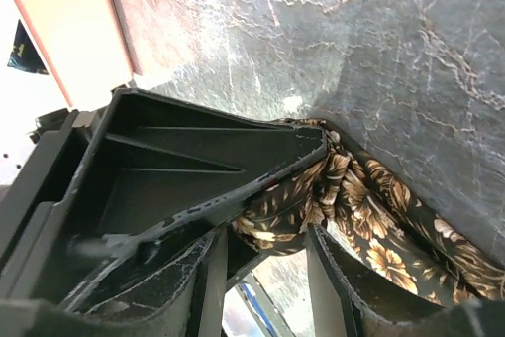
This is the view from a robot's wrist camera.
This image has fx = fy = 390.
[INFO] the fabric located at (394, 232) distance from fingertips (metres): 0.047
